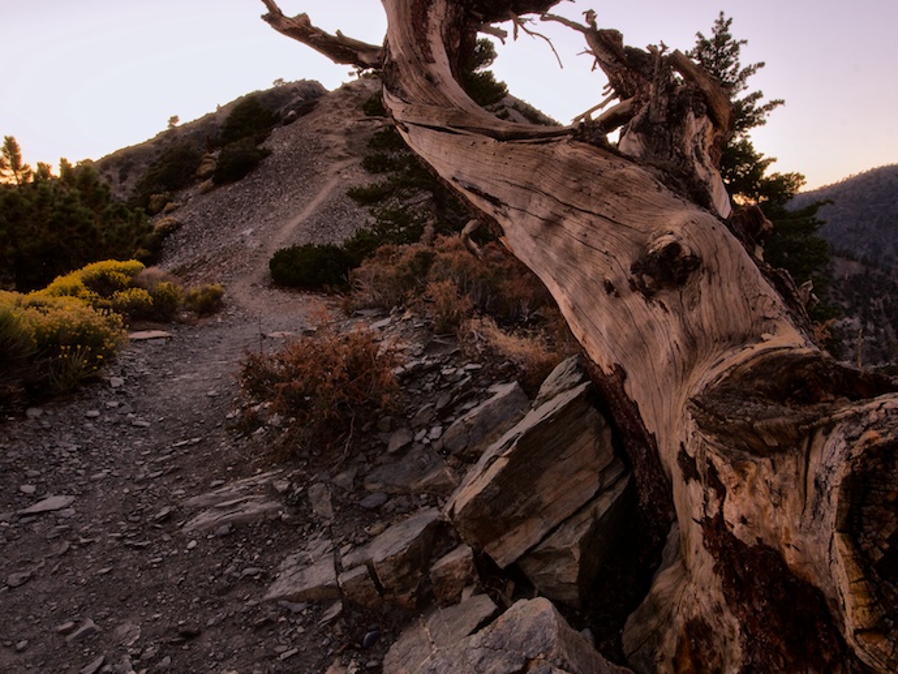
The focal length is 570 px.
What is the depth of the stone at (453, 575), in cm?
344.7
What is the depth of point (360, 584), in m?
3.611
